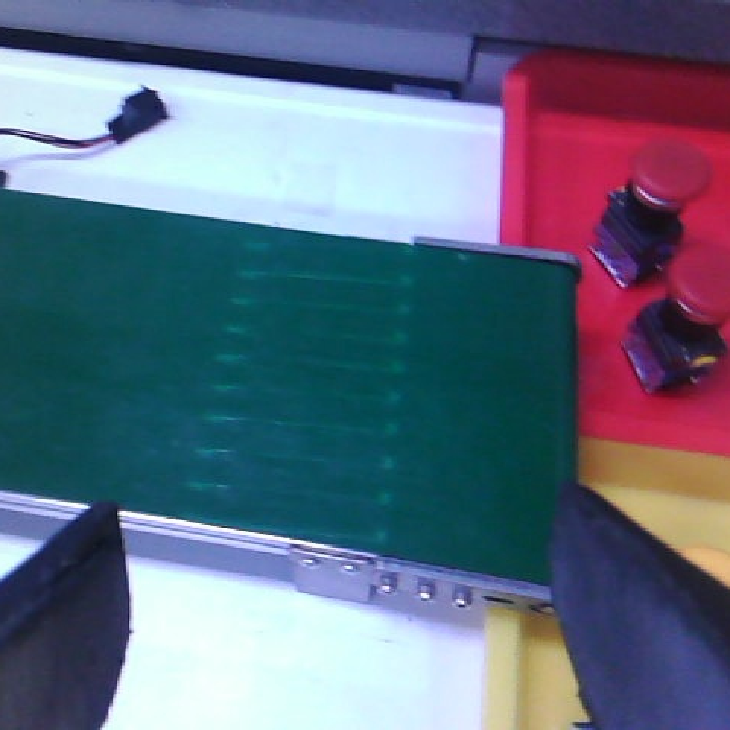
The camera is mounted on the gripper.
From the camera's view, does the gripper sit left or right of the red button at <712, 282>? Left.
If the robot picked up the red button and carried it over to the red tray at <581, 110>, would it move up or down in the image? Up.
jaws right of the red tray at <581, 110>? No.
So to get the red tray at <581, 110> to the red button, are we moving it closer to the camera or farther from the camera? Closer.
